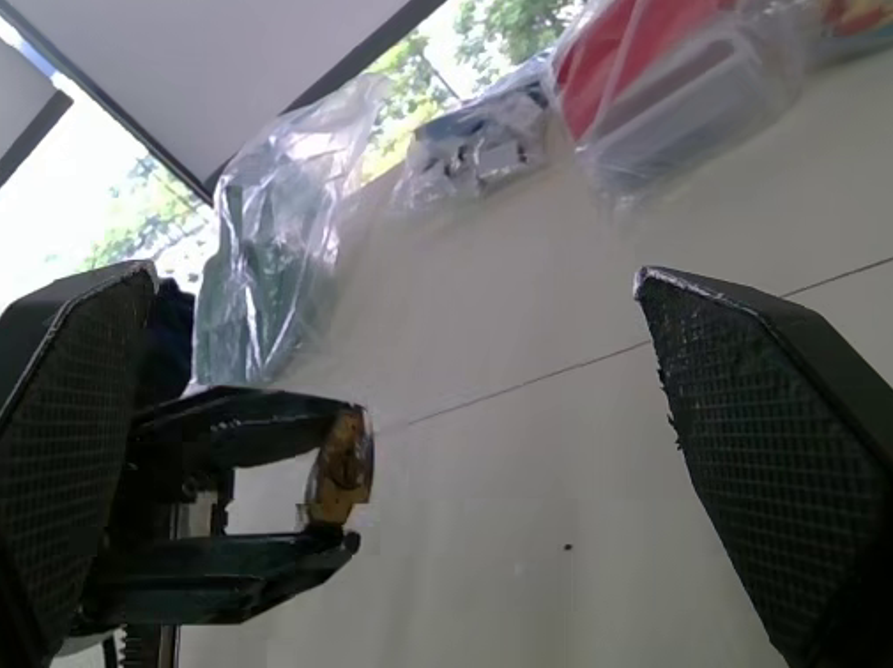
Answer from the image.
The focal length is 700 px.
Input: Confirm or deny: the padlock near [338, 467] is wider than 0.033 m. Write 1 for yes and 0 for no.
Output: 0
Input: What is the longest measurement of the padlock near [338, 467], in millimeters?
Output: My estimate is 28 mm.
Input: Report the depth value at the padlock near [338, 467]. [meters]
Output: Maybe 0.159 m.
